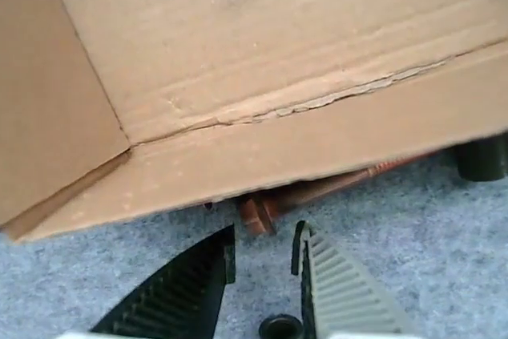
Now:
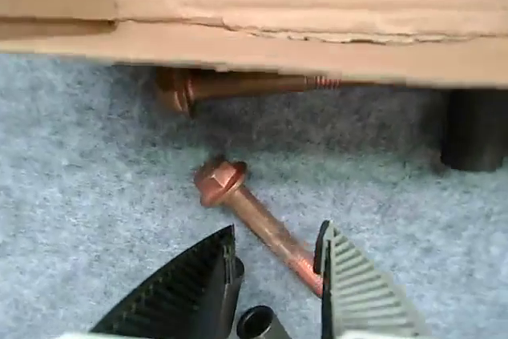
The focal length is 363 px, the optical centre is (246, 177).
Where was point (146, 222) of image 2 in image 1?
hidden
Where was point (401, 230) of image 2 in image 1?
[445, 249]
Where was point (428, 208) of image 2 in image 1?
[465, 221]
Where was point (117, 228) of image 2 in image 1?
hidden
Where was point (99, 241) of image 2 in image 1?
hidden
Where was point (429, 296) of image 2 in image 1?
[500, 304]
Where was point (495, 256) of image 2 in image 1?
out of view
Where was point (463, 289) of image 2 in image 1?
out of view
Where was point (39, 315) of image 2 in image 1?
out of view
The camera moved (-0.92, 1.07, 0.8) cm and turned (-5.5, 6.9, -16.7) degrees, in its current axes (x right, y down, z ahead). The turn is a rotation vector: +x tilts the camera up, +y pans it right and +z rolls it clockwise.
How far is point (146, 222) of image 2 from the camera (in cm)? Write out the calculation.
Same point in image 1: hidden, so can't triangulate
Depth by eye ≈ 13.7 cm
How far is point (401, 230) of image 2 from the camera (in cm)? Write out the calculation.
Same point in image 1: (445, 249)
Lens distortion: small
Without the rotation = (445, 249) rotated by (5.5, -6.9, 16.7) degrees = (367, 255)
Shift in x = 367 - 401 = -34 px
Pixels from centre = 367 - 246 = 121 px
Depth = (focal length * move right - pixels from centre * move ahead) / shift = (363 * (-0.92) - 121 * 0.8) / (-34) = (-333.96 - 96.8) / (-34) = -430.76 / (-34) = 12.7 cm
